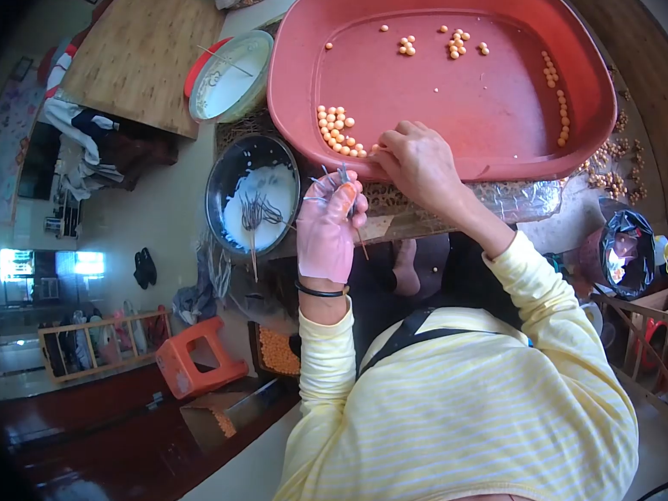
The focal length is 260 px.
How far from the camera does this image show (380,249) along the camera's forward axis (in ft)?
2.646

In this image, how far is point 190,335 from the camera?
3.088 feet

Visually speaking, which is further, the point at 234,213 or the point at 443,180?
the point at 234,213

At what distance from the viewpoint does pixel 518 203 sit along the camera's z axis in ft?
0.970

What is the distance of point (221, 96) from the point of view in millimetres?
443

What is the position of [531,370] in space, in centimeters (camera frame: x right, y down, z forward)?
(18.4, 11.7, 17.8)

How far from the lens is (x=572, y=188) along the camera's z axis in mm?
586

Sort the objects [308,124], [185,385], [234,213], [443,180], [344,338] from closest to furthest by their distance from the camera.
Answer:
[443,180], [344,338], [308,124], [234,213], [185,385]

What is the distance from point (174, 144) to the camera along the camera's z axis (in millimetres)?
1236

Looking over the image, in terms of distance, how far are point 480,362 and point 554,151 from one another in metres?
0.312

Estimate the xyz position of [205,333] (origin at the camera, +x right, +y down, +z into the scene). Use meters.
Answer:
(-0.558, 0.353, 1.002)

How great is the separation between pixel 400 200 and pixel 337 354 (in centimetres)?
22.6

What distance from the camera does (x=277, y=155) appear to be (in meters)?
0.422

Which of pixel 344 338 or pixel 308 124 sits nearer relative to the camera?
pixel 344 338

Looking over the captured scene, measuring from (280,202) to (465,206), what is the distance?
0.279 metres

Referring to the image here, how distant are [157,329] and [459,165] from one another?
161.9 cm

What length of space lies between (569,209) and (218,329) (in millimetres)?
1464

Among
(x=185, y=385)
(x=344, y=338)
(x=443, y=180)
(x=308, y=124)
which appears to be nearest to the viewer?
(x=443, y=180)

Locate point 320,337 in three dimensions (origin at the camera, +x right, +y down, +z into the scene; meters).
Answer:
(-0.017, 0.106, 0.309)

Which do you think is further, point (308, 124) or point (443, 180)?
point (308, 124)

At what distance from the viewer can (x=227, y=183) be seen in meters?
0.461

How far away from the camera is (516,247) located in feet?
0.838

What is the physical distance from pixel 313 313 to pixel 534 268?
27.6cm
